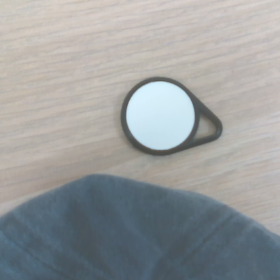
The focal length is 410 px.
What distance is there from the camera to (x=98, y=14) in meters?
0.18

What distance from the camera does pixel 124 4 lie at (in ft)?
0.59

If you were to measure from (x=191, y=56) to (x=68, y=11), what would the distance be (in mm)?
58

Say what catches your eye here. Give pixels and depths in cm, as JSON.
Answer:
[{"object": "round white tag", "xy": [161, 115], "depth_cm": 17.8}]

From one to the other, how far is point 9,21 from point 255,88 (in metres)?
0.11

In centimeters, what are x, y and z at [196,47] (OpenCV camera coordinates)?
(2.5, -4.1, 18.2)

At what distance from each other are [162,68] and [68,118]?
0.05 metres

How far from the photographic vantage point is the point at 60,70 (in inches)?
7.11

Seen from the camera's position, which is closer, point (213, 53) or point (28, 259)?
point (28, 259)

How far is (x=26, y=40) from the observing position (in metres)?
0.18

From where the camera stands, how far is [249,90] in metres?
0.18

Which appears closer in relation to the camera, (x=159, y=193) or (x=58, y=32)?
(x=159, y=193)

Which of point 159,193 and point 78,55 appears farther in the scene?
point 78,55

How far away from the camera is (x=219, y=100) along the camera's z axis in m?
0.18

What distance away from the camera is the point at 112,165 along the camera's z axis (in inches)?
7.15

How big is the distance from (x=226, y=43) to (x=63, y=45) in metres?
0.07

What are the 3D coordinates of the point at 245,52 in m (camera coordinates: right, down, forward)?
(0.047, -0.039, 0.183)

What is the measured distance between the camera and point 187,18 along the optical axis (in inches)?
7.16
